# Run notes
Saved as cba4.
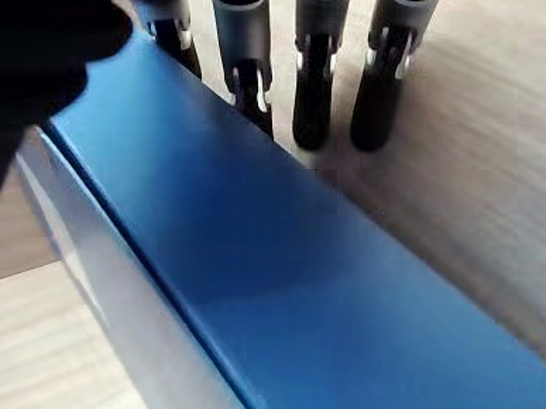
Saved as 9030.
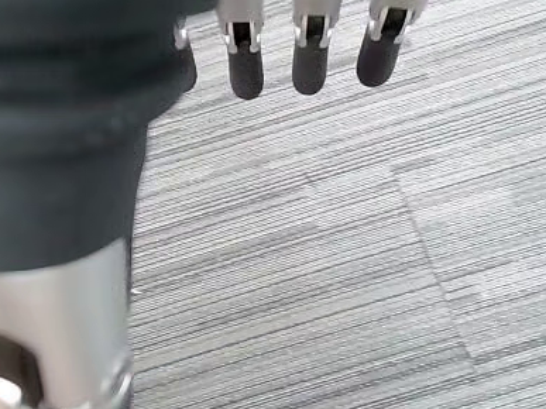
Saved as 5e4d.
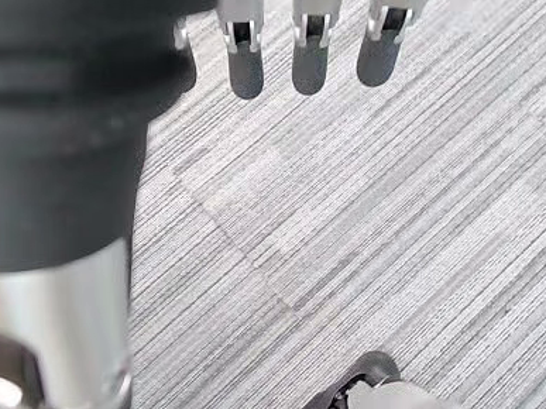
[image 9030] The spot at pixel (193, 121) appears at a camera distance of 66.0 cm.
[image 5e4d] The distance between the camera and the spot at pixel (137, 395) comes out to 53.0 cm.
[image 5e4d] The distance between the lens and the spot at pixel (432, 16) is 67.8 cm.
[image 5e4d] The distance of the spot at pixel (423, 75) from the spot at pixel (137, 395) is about 57.7 cm.
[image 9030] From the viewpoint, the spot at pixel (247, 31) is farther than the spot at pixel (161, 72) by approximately 10.0 cm.
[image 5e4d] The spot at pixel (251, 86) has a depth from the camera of 18.9 cm.
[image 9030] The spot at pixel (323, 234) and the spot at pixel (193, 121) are 25.5 cm apart.
